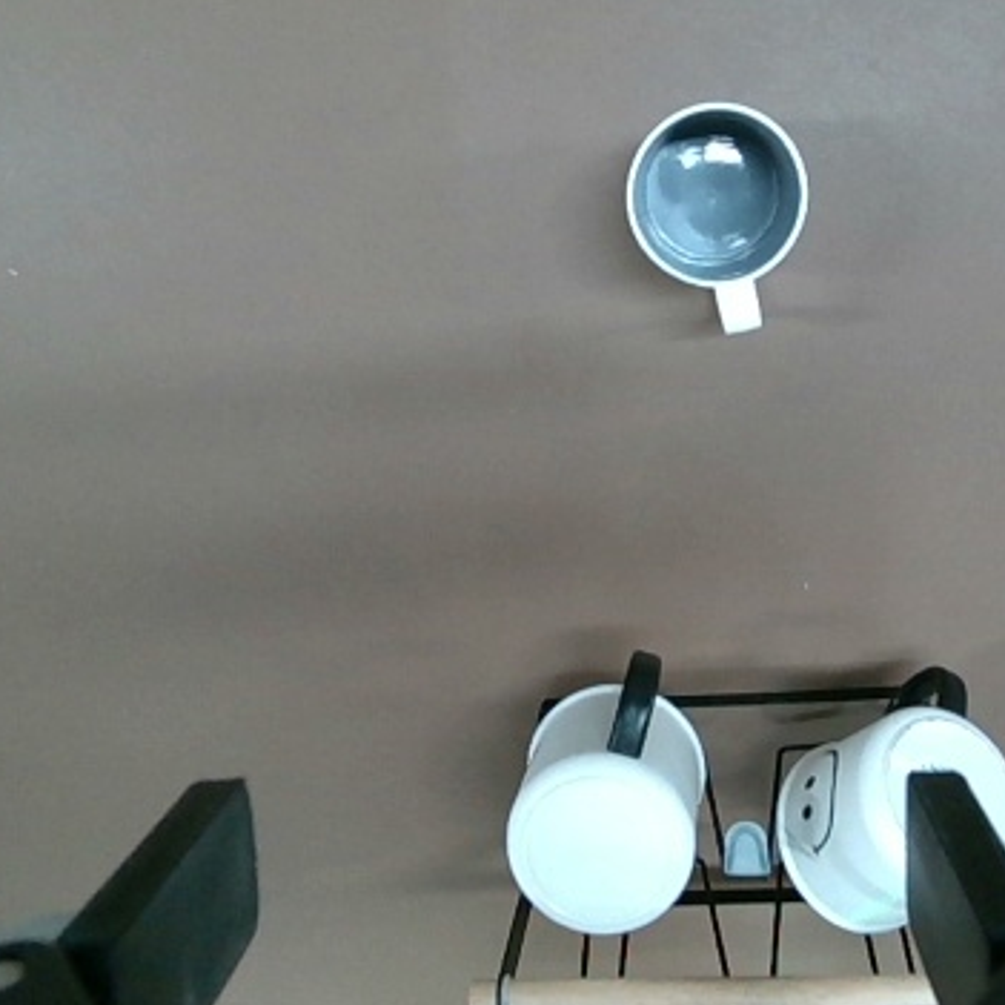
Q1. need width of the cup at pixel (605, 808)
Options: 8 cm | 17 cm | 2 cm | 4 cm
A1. 8 cm

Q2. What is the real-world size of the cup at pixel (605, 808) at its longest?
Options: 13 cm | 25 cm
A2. 13 cm

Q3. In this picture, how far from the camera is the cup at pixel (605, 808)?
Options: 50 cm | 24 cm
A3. 50 cm

